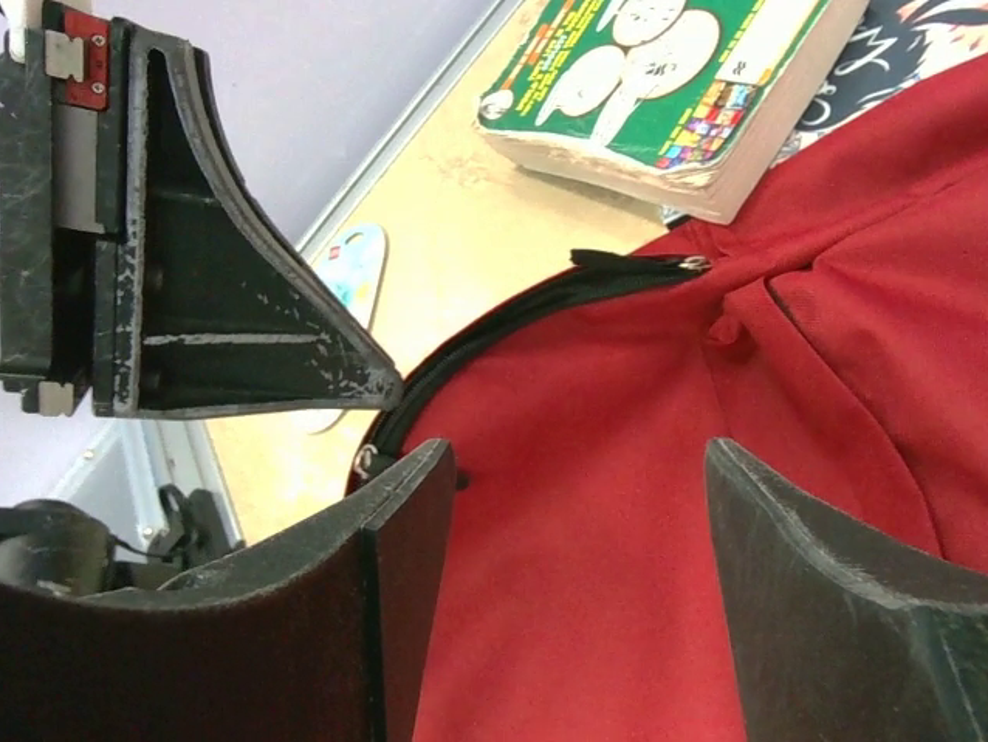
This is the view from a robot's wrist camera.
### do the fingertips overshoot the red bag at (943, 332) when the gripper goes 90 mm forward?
yes

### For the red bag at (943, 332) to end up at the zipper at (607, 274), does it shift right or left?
left

